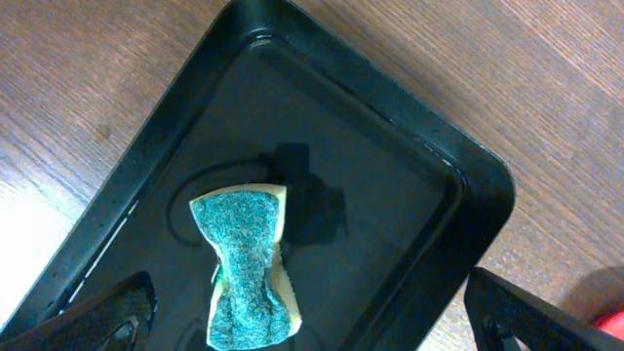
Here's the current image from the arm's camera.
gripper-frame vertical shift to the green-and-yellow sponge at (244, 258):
2 in down.
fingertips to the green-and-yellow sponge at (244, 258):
3 in.
